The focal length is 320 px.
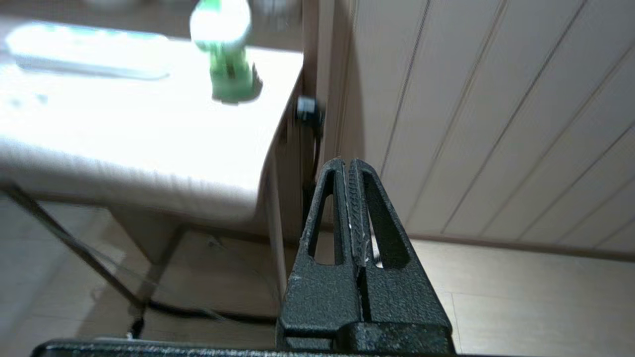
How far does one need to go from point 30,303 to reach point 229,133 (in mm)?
991

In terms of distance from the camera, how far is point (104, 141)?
308 millimetres

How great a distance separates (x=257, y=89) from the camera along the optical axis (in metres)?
0.39

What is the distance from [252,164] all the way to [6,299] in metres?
1.07

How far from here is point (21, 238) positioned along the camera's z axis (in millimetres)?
1012

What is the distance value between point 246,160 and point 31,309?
1.01 metres

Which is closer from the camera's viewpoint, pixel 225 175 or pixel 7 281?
pixel 225 175

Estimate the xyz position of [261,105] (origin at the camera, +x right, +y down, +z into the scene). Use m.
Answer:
(-0.068, -0.082, 0.361)

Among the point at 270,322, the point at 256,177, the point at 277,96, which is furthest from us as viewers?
the point at 270,322

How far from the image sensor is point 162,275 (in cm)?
97.6

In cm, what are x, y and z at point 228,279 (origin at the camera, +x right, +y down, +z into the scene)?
(-28.6, 31.3, 97.7)

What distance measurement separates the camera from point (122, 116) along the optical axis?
0.34 m

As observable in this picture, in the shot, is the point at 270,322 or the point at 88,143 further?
the point at 270,322

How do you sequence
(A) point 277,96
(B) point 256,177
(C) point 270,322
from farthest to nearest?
(C) point 270,322 > (A) point 277,96 > (B) point 256,177

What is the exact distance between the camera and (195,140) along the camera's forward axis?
0.31 meters

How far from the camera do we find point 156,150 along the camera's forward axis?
0.30m

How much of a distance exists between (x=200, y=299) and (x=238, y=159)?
78.9 cm

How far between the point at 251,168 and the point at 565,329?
1097 millimetres

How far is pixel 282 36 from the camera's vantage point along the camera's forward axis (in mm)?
453

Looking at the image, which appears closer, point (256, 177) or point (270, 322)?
point (256, 177)

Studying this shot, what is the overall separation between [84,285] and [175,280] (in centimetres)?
25.4

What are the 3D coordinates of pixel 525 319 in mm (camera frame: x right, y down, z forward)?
(605, 422, 939)

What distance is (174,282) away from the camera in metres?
0.96
